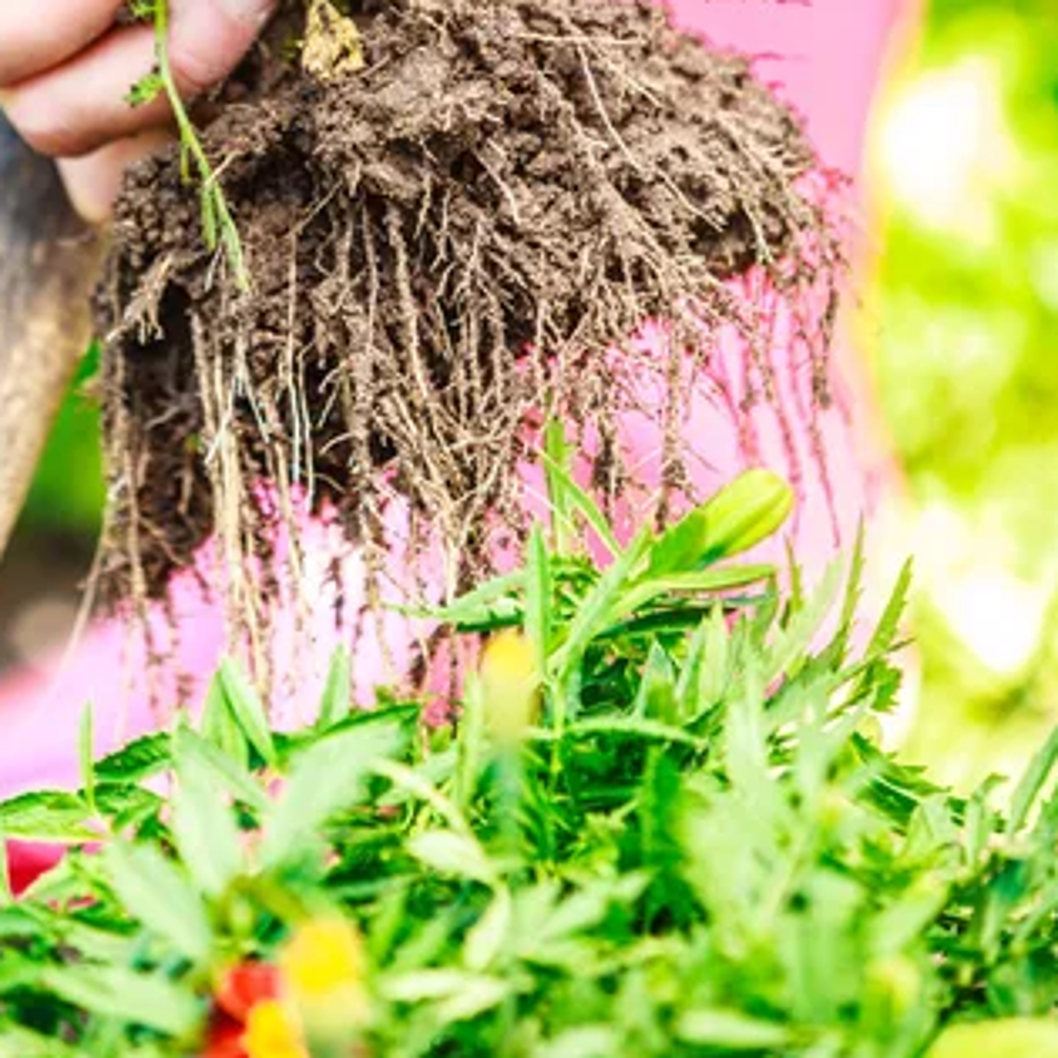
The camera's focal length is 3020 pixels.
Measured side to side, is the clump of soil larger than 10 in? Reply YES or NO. NO
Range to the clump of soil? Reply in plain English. From where the picture was taken, the clump of soil is about 28.0 in away.
